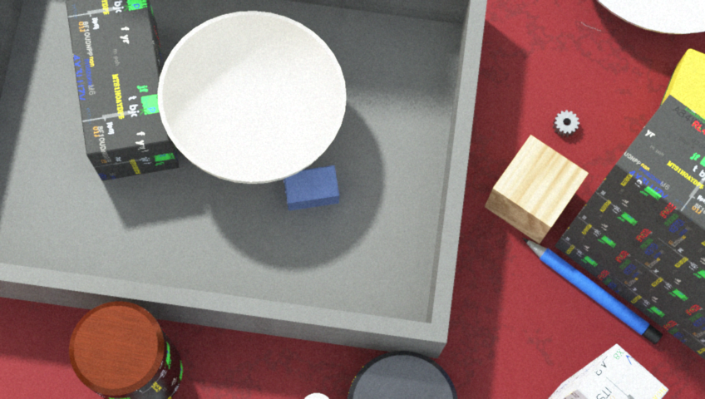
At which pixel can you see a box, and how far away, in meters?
(120, 86), 0.960 meters

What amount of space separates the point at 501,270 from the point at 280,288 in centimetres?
18.0

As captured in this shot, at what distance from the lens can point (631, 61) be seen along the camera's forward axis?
105.4cm

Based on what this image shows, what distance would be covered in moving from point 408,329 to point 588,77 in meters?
0.290

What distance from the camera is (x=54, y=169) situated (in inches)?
39.91

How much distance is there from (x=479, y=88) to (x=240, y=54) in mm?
204

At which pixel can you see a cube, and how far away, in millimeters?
[534, 189], 964 millimeters

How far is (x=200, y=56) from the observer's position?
0.989 m

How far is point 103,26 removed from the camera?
0.974 metres

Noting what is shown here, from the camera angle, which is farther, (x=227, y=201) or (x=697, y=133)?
(x=227, y=201)

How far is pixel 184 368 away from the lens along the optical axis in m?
0.974

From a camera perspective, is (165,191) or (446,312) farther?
(165,191)

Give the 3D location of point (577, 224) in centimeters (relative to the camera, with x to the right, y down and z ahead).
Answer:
(17.0, 1.9, 93.1)

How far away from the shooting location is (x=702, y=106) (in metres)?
1.002

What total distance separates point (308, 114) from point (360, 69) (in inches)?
2.94

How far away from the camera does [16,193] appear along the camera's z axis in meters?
1.007

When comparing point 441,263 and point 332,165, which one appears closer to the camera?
point 441,263

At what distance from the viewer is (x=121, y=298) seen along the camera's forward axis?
91.9 cm

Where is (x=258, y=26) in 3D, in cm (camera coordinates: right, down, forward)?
(-7.6, -13.9, 98.9)
